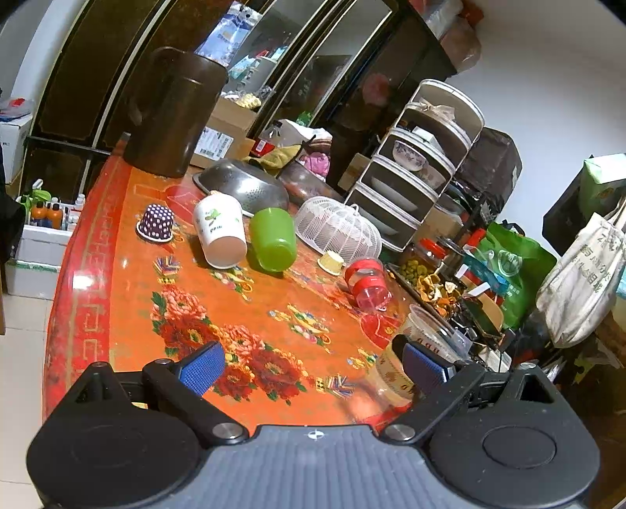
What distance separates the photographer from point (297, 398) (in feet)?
0.82

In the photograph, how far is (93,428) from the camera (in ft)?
0.15

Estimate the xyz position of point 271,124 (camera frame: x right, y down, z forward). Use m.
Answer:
(-0.124, -0.457, 0.785)

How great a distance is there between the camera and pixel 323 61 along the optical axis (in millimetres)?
1113

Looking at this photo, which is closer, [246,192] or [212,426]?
[212,426]

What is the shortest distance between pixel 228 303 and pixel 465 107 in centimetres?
79.4

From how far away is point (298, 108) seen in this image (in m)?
1.24

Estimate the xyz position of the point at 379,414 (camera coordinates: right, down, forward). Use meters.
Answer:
(0.072, 0.149, 0.285)

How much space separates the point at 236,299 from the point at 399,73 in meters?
1.63

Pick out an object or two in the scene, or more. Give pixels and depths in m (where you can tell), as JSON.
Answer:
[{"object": "white mesh cover", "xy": [339, 231]}, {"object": "white paper cup", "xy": [221, 231], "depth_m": 0.325}, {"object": "metal colander", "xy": [243, 186], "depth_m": 0.579}, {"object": "tiered rack", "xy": [423, 165], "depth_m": 0.731}, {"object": "red-capped jar", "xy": [368, 282], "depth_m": 0.473}, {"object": "spotted cupcake liner", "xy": [155, 221], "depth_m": 0.309}]

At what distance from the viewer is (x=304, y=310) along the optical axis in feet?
1.28

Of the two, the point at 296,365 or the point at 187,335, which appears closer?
the point at 187,335

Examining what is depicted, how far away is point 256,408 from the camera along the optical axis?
8.53 inches

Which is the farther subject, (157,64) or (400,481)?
(157,64)

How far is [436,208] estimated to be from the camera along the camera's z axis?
3.863ft

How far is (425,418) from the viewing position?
0.210ft

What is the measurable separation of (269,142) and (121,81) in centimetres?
69.5

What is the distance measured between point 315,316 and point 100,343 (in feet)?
0.90
